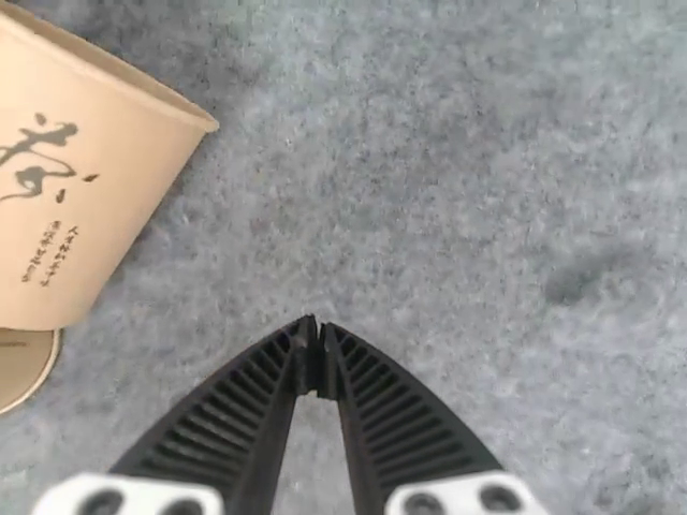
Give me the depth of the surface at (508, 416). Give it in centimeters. ~22.9 centimeters
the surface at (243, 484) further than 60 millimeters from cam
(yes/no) yes
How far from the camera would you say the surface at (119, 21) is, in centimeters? ~19.0 centimeters
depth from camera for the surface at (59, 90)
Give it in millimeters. ~125 millimeters
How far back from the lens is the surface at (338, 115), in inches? ~8.1 inches
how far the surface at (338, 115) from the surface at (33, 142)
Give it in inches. ~4.5 inches
